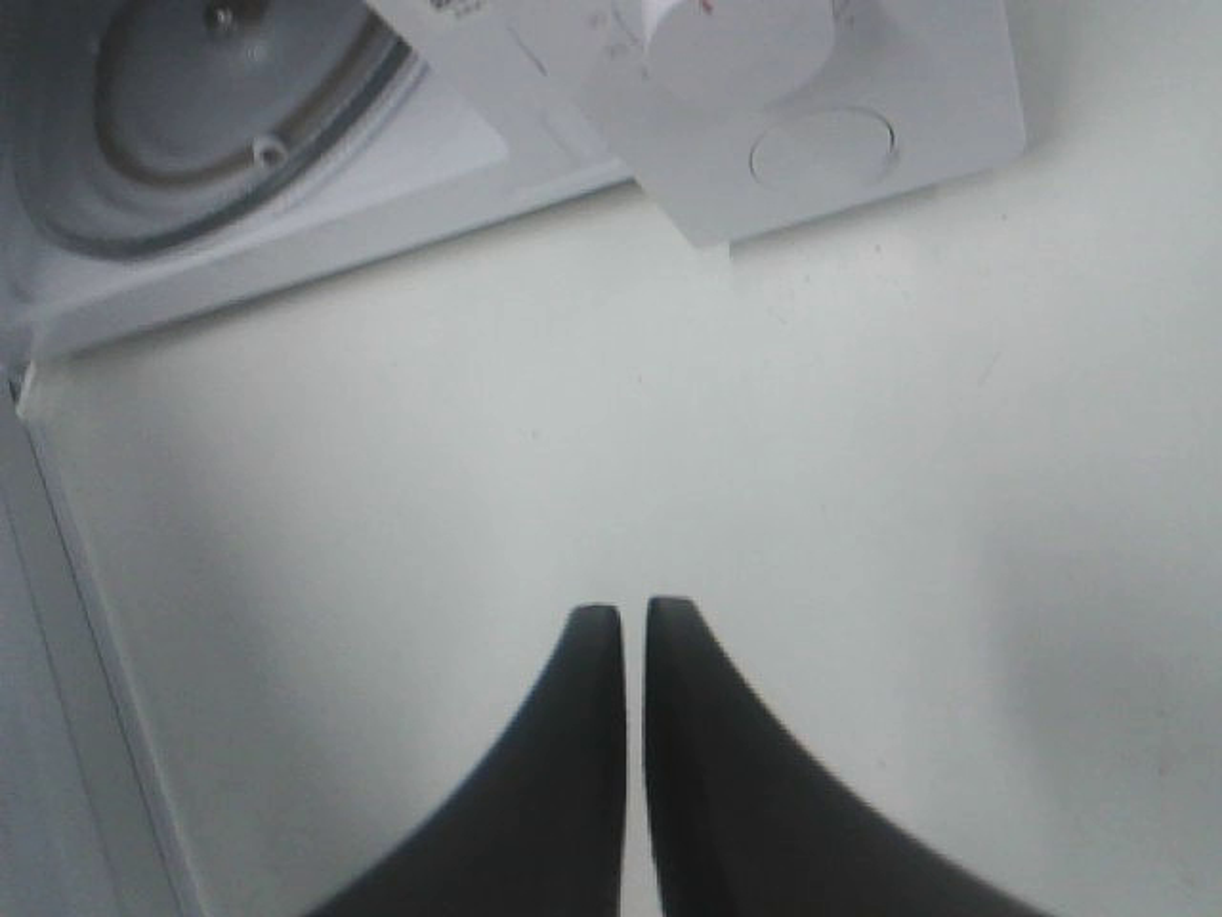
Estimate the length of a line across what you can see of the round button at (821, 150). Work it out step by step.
Physical size: about 3.4 cm
Opposite edges: (753, 150), (892, 150)
Size in the image = 892 - 753 = 139 px
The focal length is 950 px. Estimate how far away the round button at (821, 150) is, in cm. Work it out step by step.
Distance = focal length * physical size / size in the image = 950 * 3.4 / 139 = 23.2 cm
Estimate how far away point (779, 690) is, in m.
0.24
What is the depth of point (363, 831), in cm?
28.4
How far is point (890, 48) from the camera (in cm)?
20.0
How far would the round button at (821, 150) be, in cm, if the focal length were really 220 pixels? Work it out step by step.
Distance = focal length * physical size / size in the image = 220 * 3.4 / 139 = 5.4 cm
